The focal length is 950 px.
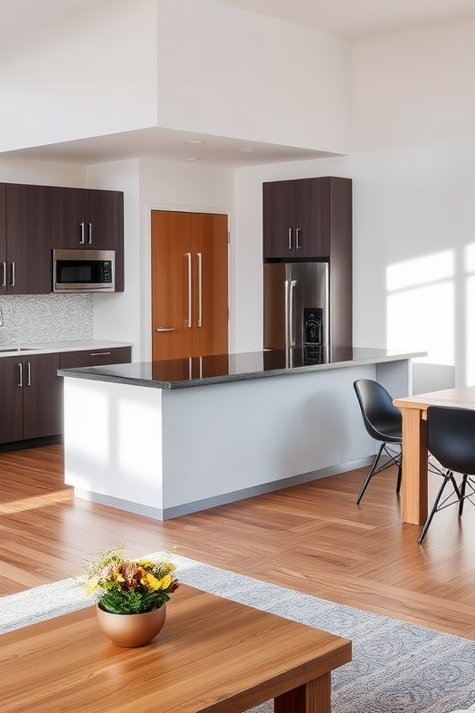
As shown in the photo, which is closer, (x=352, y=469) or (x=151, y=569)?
(x=151, y=569)

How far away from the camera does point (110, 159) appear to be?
8620mm

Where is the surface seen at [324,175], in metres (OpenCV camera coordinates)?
(0.78, -1.62, 8.38)

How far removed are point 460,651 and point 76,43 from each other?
5.37 m

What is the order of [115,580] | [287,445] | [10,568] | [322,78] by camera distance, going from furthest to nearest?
1. [322,78]
2. [287,445]
3. [10,568]
4. [115,580]

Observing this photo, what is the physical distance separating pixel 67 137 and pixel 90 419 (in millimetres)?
2450

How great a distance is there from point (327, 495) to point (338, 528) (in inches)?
30.9

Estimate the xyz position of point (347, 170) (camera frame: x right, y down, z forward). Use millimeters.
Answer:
(972, -1633, 8248)

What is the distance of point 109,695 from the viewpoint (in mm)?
2251

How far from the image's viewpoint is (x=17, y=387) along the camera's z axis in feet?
25.1

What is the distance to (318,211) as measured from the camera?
8067 mm

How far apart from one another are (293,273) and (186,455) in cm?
330

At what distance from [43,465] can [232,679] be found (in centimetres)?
510

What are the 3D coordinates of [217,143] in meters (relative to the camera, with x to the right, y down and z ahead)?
(-0.16, -1.68, 7.45)

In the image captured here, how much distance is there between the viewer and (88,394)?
5.87m

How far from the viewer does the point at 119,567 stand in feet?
8.23

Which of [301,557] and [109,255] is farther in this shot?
[109,255]

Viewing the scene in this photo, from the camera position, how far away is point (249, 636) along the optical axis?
260 cm

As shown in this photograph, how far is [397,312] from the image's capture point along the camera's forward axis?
315 inches

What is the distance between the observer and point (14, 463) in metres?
7.32

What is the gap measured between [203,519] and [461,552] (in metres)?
1.49

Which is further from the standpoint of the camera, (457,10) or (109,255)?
(109,255)

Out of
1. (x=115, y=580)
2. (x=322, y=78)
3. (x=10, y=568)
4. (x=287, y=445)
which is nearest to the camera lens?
(x=115, y=580)
